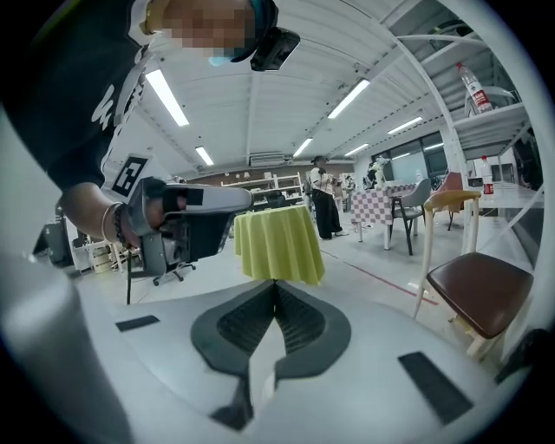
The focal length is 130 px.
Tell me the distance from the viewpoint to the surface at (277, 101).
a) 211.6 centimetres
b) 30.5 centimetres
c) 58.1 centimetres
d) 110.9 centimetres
a
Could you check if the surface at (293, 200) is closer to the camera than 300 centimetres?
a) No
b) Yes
a
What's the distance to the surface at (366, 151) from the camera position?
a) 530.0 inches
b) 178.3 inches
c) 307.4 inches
b
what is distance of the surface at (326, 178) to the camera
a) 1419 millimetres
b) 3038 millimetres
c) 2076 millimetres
c
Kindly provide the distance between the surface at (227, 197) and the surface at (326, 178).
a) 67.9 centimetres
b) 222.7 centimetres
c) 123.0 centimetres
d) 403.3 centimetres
b
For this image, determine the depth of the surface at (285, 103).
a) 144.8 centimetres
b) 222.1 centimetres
b
